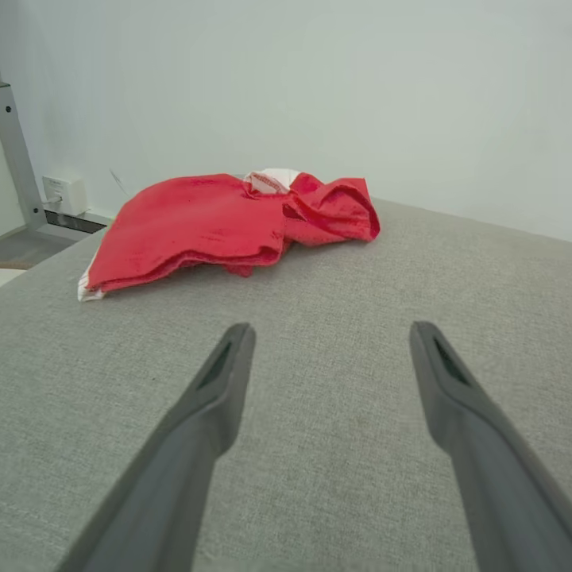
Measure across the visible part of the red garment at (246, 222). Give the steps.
Physical span ~ 21.6 cm
Opposite edges: (103, 239), (372, 208)
Apparent span = sqrt((372 - 103)**2 + (239 - 208)**2) = 271 px
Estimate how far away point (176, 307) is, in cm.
26.8
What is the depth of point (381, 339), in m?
0.258
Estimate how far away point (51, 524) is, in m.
0.155
